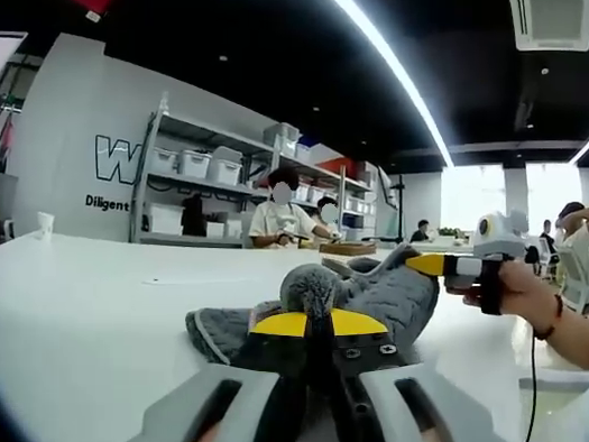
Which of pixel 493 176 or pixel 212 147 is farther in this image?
pixel 493 176

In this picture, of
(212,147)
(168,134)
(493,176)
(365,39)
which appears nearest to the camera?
(365,39)

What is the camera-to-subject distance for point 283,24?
1.692m

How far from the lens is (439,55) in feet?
6.004

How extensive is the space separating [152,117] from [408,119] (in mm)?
3819

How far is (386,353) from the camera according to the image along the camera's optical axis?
0.065 m

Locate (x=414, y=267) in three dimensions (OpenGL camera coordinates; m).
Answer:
(0.142, -0.058, -0.254)

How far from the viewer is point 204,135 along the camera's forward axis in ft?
7.760

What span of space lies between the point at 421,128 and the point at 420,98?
4.987 ft

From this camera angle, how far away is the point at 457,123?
10.670 ft

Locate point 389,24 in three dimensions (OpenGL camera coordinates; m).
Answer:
(0.887, 1.903, -1.565)

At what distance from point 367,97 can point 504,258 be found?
334.1cm

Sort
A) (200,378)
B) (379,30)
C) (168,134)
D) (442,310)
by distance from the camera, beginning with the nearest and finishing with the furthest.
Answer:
(200,378), (442,310), (379,30), (168,134)

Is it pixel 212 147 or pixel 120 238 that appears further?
pixel 212 147

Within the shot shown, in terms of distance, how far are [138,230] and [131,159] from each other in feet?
3.034

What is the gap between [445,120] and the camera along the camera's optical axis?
3.244 meters

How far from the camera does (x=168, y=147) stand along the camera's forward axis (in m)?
2.339

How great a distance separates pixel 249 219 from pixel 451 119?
3722 mm

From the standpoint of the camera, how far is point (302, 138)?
403.2cm

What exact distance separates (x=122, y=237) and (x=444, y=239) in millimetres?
4235

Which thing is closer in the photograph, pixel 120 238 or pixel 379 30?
pixel 379 30

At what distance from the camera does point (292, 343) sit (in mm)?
77

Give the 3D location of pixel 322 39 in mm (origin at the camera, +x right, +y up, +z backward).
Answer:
(249, 1848, -1900)
